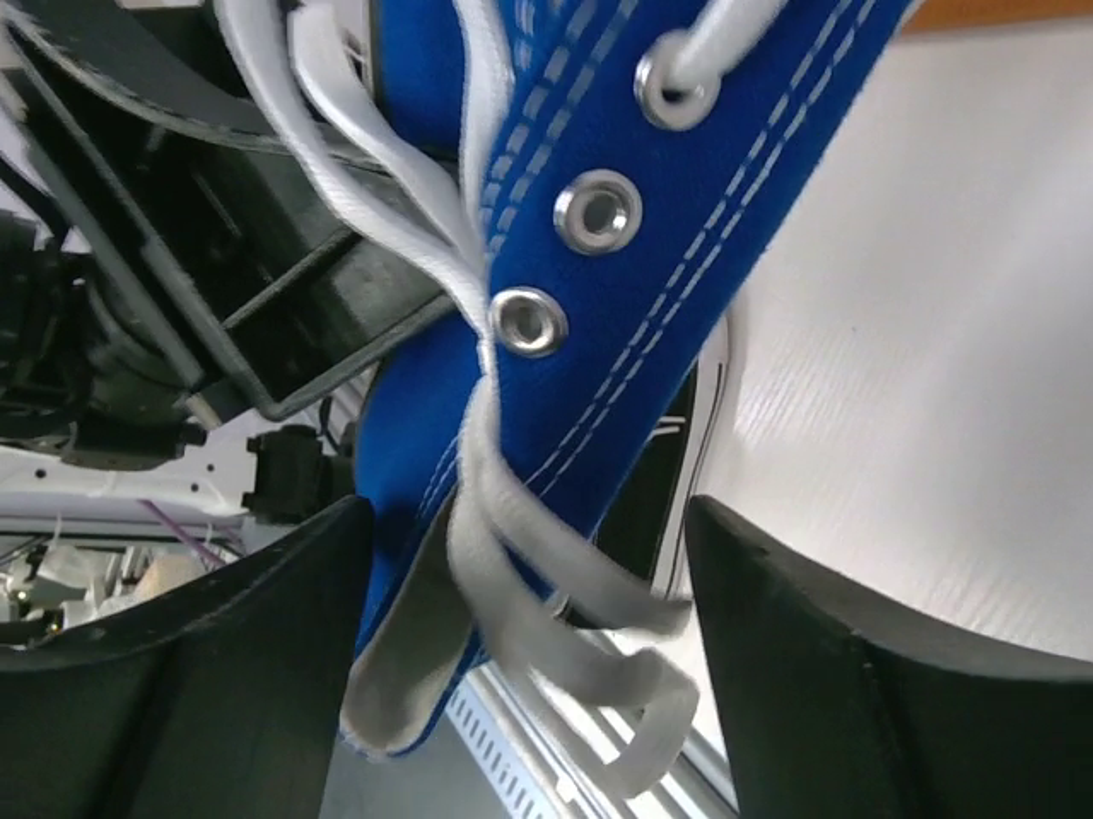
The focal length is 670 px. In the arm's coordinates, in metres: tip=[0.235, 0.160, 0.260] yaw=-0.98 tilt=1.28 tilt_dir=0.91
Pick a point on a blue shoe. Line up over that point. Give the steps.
Blue shoe: at (617, 203)
Going straight down, the gripper lands at: (529, 505)
Error right in the picture ≈ 0.065 m
Error up in the picture ≈ 0.025 m
Picture right, in the arm's axes = (cos(yaw), sin(yaw)) = (cos(-0.98), sin(-0.98)) = (0.557, -0.830)
Picture up, in the arm's axes = (-sin(yaw), cos(yaw)) = (0.830, 0.557)
Move = error right * picture right + error up * picture up = 0.065 * (0.557, -0.830) + 0.025 * (0.830, 0.557) = (0.057, -0.040) m
New position = tip + move = (0.235, 0.160) + (0.057, -0.040) = (0.292, 0.120) m
Length of the move = sqrt(0.057^2 + (-0.040)^2) = 0.070 m
Lined up before the move (within 0.02 m)? 0.070 >= 0.02, so no
